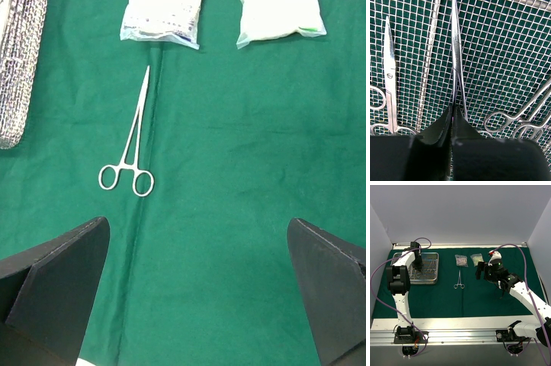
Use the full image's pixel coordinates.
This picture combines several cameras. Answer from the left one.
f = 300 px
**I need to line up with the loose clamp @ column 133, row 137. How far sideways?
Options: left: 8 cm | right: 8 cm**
left: 8 cm

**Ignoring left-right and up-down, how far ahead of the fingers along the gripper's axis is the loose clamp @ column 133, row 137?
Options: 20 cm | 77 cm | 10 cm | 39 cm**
20 cm

